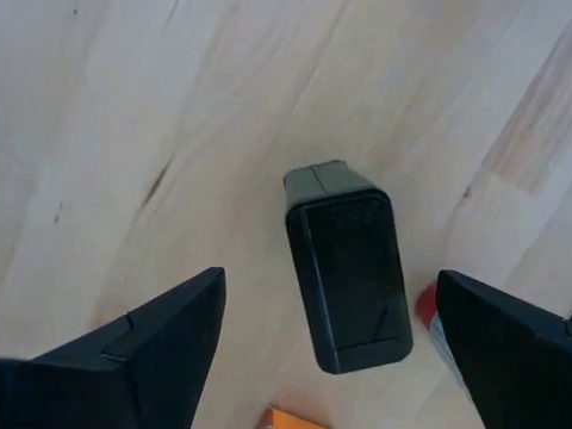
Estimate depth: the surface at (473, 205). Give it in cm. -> 19.3cm.
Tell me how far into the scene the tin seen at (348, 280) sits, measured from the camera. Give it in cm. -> 11.3cm.
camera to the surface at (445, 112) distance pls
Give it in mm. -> 182mm.
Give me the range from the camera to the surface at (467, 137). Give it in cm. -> 18.5cm.
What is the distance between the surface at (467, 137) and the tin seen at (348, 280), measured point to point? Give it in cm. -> 11.5cm.
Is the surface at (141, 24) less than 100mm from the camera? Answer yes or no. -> No.
